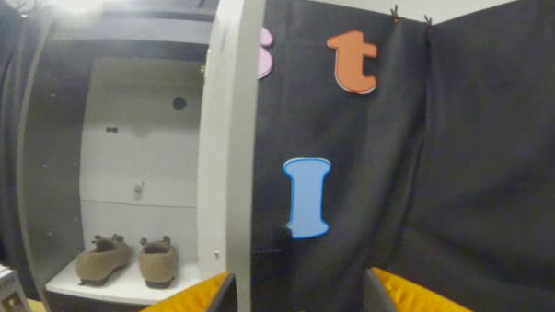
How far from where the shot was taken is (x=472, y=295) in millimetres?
708

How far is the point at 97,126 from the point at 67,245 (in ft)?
1.28

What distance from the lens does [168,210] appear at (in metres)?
0.80

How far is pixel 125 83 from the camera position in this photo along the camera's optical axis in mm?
788

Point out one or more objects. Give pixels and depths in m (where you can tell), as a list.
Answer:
- shoe cabinet (137, 126): 0.792 m
- white shelf (120, 291)
- white cabinet door (232, 182)

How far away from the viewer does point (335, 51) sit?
3.533ft

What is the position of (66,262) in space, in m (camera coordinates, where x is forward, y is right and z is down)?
(0.600, -0.559, 0.315)

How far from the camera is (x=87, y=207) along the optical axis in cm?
73.5

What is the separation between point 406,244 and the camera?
102.8 cm

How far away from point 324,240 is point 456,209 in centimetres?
48.6

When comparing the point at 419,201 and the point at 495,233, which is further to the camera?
the point at 419,201

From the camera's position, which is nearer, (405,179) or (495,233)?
(495,233)

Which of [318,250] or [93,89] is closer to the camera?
[93,89]

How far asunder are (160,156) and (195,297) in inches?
29.46

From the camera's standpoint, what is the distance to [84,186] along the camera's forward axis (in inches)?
29.00

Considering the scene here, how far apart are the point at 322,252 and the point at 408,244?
0.33m

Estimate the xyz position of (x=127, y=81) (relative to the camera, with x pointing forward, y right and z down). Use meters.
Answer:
(0.789, -0.446, -0.250)

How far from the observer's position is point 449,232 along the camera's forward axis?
858 millimetres
